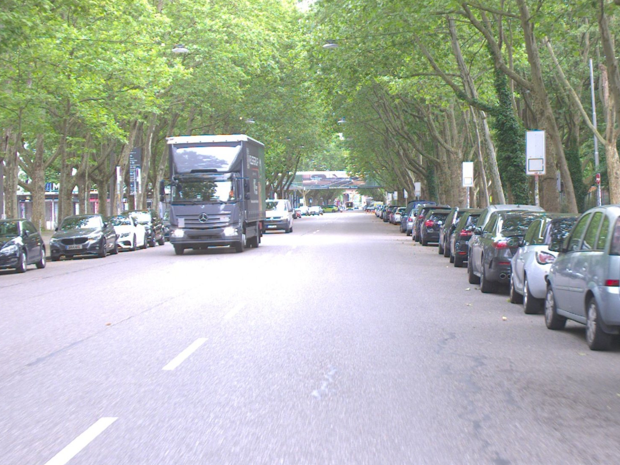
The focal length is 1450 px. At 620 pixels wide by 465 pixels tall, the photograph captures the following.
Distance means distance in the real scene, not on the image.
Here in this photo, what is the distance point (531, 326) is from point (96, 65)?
41160 millimetres

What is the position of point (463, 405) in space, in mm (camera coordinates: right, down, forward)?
(1167, 1308, 11025)

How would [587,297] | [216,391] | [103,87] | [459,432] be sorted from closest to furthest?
[459,432] → [216,391] → [587,297] → [103,87]

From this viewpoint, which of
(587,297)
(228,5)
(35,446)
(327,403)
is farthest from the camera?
(228,5)

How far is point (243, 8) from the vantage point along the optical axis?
74953 mm

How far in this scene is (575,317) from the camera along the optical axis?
17.7m

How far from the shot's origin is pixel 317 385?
12190 mm

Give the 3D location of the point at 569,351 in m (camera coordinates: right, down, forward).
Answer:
(2.82, 1.28, 15.72)

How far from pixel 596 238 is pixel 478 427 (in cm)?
731

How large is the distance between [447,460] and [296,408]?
7.65 ft

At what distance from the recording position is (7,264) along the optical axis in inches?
1419

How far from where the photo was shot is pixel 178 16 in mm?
72286

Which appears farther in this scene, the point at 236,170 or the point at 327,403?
the point at 236,170

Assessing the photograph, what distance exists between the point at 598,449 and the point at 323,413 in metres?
2.21

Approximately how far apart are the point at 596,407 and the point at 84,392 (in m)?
4.07

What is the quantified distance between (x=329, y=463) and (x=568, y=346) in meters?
8.18

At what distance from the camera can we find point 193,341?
53.0 feet

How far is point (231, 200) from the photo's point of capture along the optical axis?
46906mm

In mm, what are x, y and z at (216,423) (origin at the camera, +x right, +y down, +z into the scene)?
(-639, 1306, 10005)

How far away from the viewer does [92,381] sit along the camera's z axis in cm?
1259

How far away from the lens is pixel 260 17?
7670cm

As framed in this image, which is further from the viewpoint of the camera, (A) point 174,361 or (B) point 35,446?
(A) point 174,361
